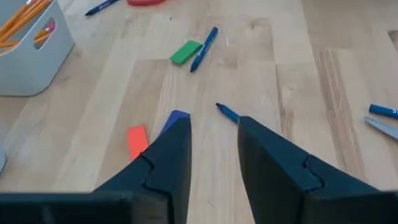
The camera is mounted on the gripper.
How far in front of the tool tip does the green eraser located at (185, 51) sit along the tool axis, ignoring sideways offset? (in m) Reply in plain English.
The approach-axis offset between the TCP and the green eraser located at (185, 51) is 0.306 metres.

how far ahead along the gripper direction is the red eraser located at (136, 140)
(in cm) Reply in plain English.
Moving straight along its axis, the tool tip reaches the level of the red eraser located at (136, 140) after 18.9 centimetres.

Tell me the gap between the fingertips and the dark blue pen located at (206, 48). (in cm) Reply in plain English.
The straight-line distance between the gripper tips and the dark blue pen located at (206, 48) is 31.2 centimetres.

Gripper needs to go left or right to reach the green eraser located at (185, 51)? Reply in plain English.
With the gripper as reference, the green eraser located at (185, 51) sits to the left.

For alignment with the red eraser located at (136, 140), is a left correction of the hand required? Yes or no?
yes

